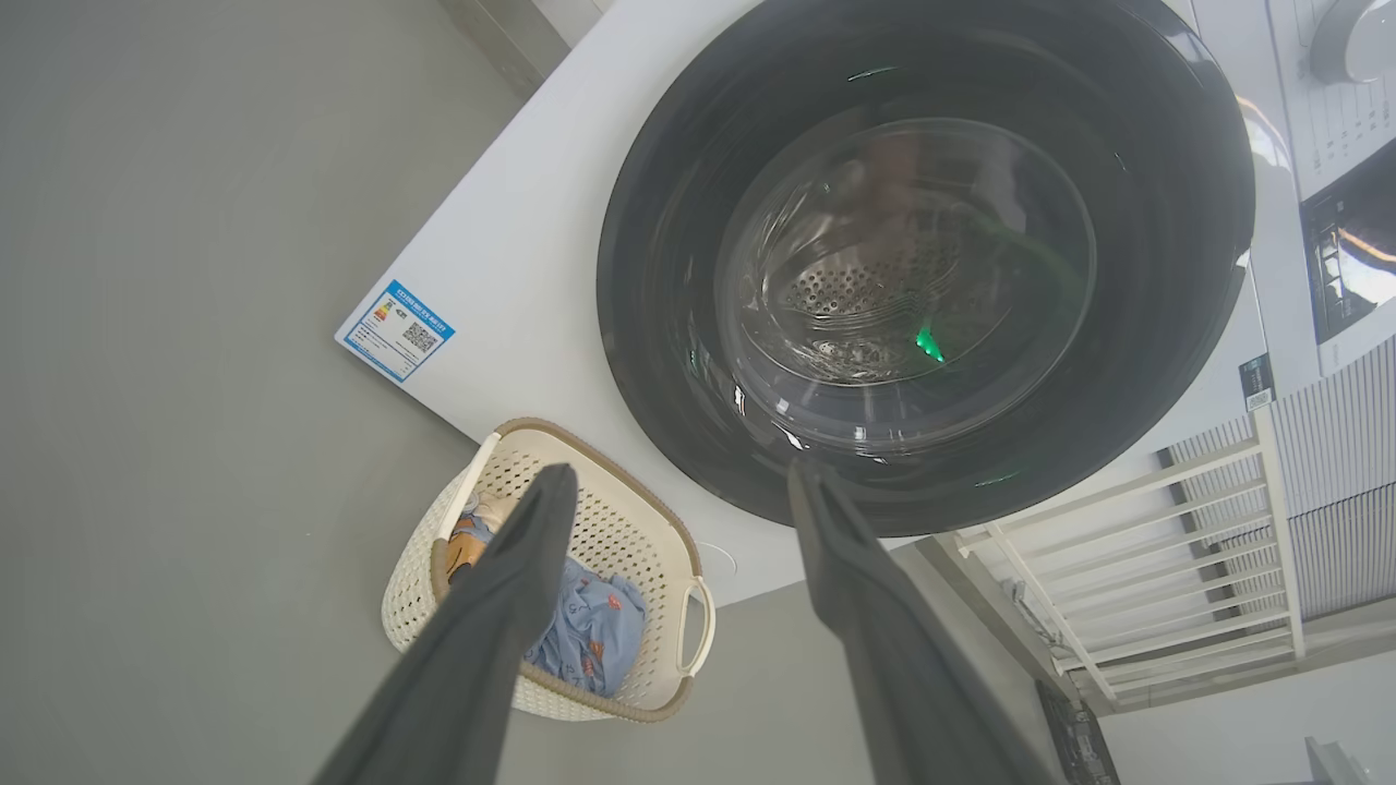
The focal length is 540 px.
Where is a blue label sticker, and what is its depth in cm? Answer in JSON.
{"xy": [399, 330], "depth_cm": 50.1}
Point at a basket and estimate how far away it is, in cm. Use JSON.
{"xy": [633, 541], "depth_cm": 63.0}
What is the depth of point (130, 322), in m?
0.41
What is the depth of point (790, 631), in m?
0.94
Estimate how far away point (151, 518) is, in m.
0.36
